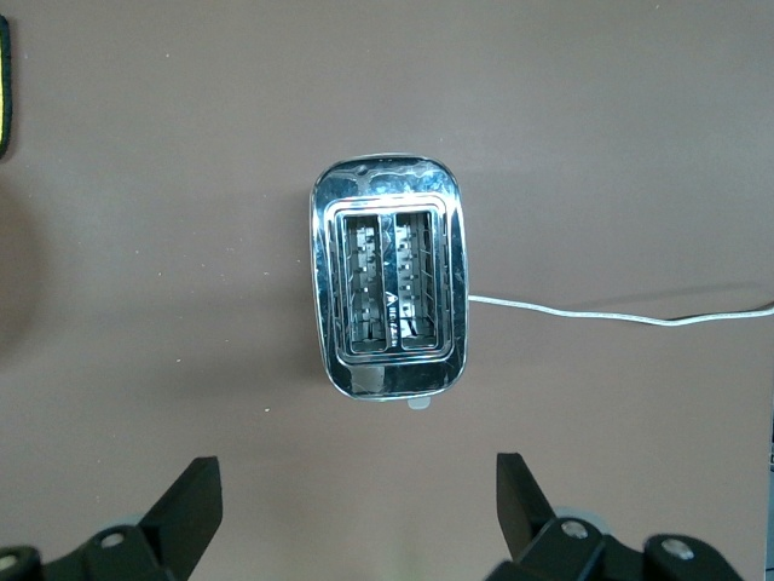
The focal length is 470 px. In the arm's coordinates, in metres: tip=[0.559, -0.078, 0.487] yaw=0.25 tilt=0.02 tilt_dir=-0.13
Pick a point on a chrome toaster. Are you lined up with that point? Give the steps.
Chrome toaster: at (387, 292)
Spot straight below the gripper: (371, 302)
Gap right in the picture: about 0.018 m
Gap up in the picture: about 0.021 m
Picture right, in the arm's axes = (cos(yaw), sin(yaw)) = (cos(0.25), sin(0.25)) = (0.969, 0.247)
Picture up, in the arm's axes = (-sin(yaw), cos(yaw)) = (-0.247, 0.969)
Move = gap right * picture right + gap up * picture up = 0.018 * (0.969, 0.247) + 0.021 * (-0.247, 0.969) = (0.012, 0.025) m
Goal = tip + move = (0.559, -0.078) + (0.012, 0.025) = (0.571, -0.053) m
Distance to move = sqrt(0.012^2 + 0.025^2) = 0.028 m
Lined up (within 0.02 m)? 0.028 >= 0.02, so no
